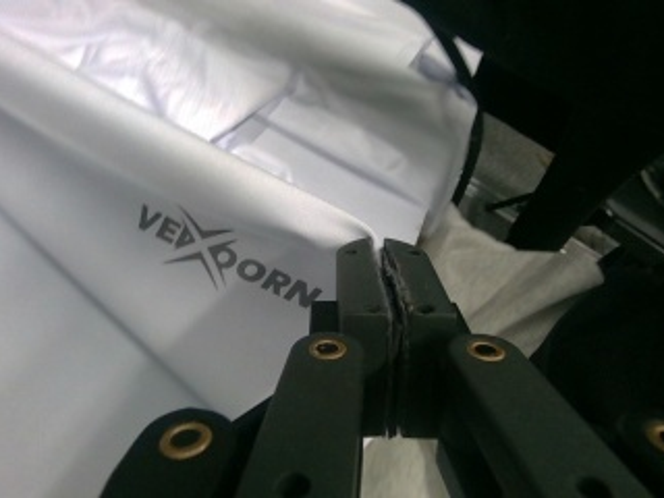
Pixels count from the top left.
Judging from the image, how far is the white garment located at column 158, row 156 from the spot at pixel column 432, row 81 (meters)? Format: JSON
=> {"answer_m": 0.255}
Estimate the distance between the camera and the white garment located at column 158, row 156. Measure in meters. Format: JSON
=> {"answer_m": 0.153}
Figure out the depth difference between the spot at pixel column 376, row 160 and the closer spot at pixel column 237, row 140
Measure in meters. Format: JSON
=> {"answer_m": 0.039}
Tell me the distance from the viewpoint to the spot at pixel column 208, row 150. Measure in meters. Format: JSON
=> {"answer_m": 0.153}
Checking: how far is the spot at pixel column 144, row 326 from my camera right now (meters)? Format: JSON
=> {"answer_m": 0.156}
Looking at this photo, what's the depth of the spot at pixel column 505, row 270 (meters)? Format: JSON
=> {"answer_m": 0.332}
